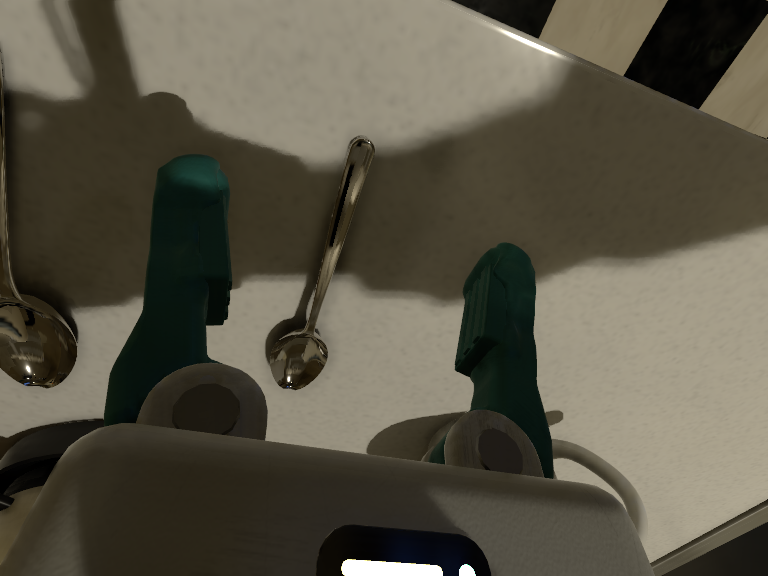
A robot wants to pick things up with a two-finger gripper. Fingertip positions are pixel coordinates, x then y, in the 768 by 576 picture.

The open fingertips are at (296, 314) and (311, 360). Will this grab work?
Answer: No

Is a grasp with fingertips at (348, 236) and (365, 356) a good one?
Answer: No

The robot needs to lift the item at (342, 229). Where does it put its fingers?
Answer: [[281, 297], [345, 305]]

